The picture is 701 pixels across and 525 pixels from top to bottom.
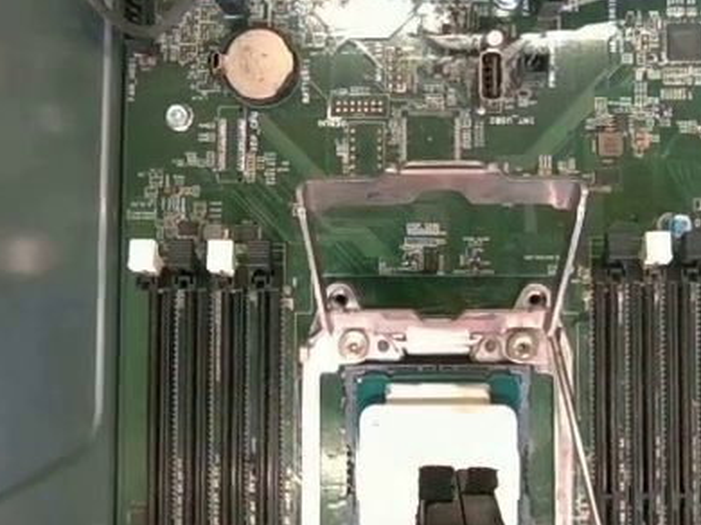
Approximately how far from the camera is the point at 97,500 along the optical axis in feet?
0.670

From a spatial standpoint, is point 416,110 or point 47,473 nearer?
point 47,473

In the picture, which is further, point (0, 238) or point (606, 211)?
point (606, 211)

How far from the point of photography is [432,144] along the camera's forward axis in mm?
202

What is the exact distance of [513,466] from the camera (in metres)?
0.191

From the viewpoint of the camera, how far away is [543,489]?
0.197 m

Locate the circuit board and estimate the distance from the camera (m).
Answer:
[389, 123], 0.203 m

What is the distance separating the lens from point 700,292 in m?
0.190

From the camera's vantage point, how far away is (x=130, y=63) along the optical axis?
210 mm

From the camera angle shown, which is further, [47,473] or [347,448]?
[347,448]

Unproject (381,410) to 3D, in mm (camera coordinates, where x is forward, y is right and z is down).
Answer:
(195, 9, 40)

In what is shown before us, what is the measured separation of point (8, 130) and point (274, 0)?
84 mm

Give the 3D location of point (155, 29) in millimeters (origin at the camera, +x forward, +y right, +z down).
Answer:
(193, -52, -63)

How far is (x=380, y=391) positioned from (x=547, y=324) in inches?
1.96

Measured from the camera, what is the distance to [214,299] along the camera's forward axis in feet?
0.671

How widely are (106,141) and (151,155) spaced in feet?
0.041

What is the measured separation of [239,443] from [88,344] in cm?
4.9

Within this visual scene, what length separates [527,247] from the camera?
199mm
